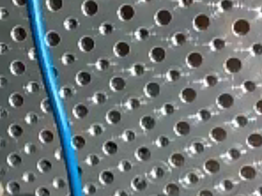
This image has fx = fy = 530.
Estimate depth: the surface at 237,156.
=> The depth is 0.307 metres.
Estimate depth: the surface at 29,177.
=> The depth is 0.334 metres.
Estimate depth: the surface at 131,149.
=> The depth is 0.313 metres.
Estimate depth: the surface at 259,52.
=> The depth is 0.289 metres.
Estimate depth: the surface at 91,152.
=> The depth is 0.318 metres.
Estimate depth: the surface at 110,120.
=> The depth is 0.312 metres.
